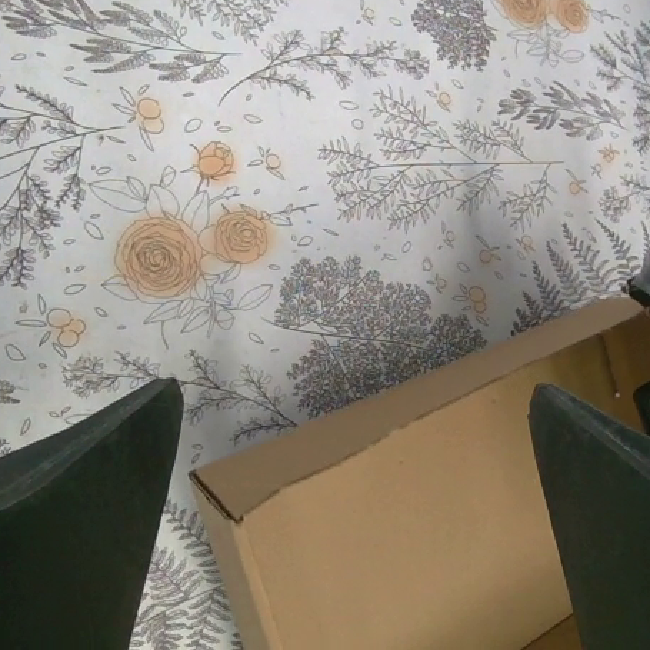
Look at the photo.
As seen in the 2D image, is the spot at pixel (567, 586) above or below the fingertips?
Below.
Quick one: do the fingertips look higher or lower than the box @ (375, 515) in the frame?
Higher.
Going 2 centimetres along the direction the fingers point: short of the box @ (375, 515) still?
Yes.
